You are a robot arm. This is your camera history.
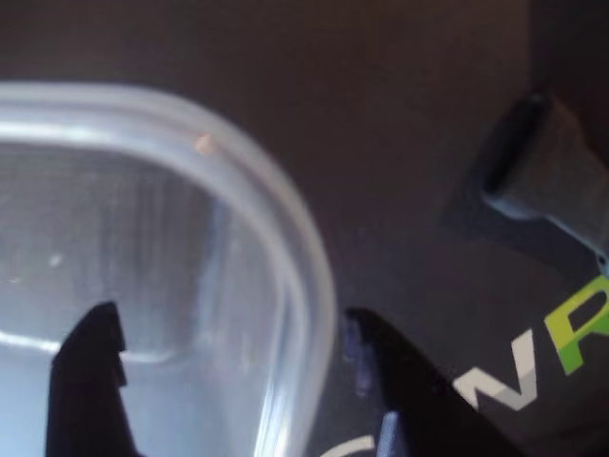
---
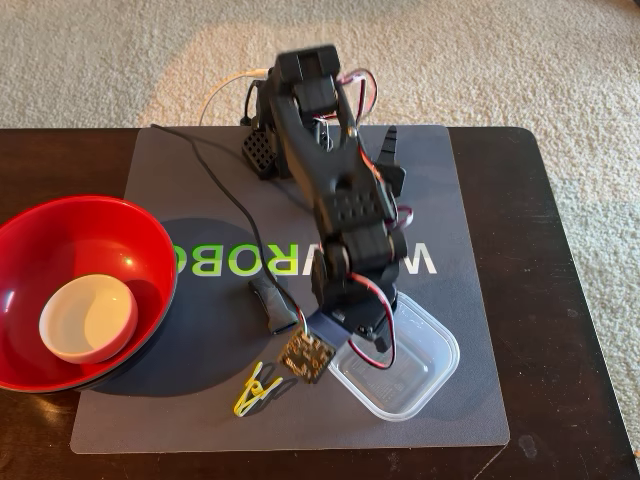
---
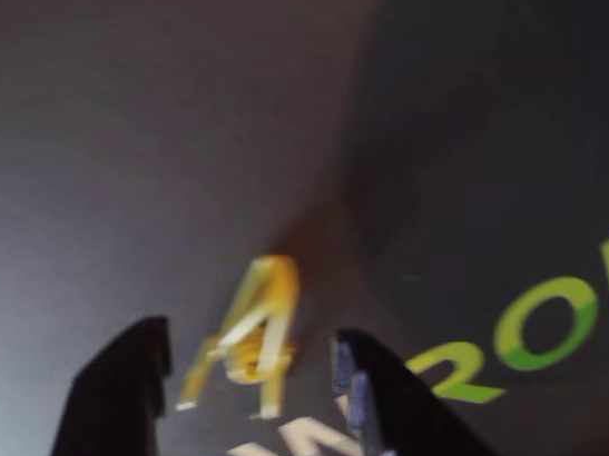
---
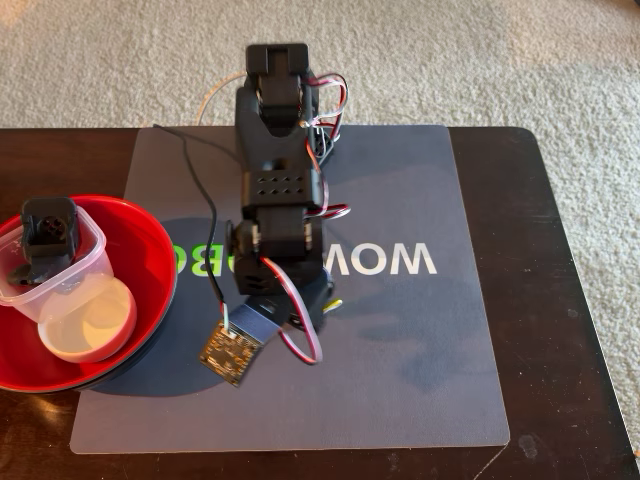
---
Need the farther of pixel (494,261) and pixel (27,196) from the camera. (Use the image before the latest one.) pixel (494,261)
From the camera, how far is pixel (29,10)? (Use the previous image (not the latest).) 11.1 cm
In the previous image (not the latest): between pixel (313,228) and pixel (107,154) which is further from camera pixel (313,228)
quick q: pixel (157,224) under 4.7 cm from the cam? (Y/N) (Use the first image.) N
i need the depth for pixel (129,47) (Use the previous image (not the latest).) 11.9 cm
